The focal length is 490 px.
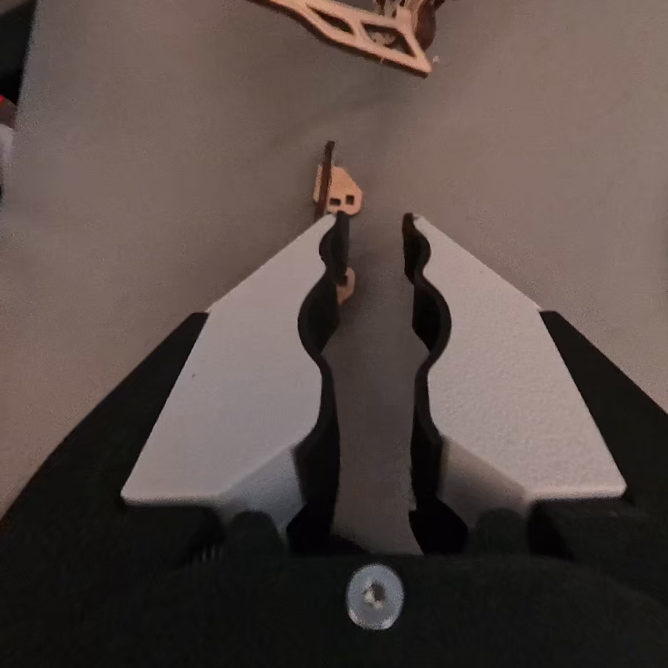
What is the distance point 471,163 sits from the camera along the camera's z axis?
169 millimetres

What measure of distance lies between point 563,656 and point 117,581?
0.048 meters

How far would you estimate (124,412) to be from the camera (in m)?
0.082

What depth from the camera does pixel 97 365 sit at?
8.65 inches

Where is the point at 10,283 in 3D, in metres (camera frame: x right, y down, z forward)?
(-0.154, -0.029, 0.252)

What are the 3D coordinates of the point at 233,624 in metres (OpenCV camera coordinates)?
(-0.009, 0.027, 0.055)

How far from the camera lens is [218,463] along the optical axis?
7.3 centimetres

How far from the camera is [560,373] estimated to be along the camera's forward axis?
0.080 m

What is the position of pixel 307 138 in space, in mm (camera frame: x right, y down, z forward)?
(-11, -86, 200)

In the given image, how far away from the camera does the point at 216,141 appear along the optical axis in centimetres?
22.0

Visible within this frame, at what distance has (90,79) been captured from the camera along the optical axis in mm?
264

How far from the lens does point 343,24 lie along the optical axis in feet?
0.367

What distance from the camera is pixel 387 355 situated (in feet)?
0.559
